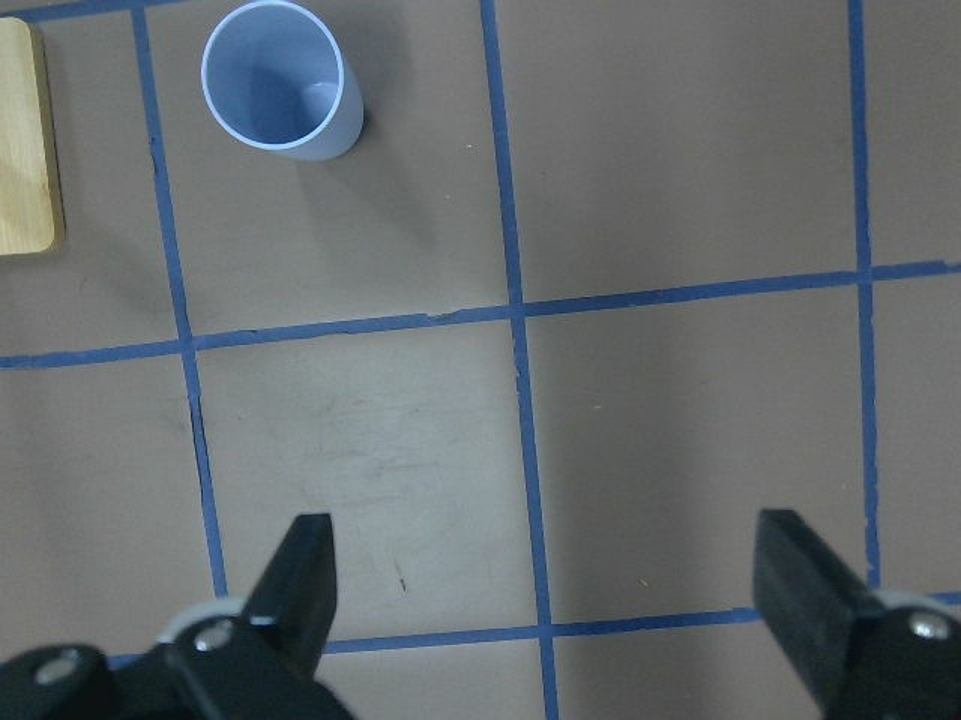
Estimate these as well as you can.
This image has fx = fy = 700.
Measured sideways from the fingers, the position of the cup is 159 millimeters left.
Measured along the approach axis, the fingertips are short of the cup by 338 millimeters.
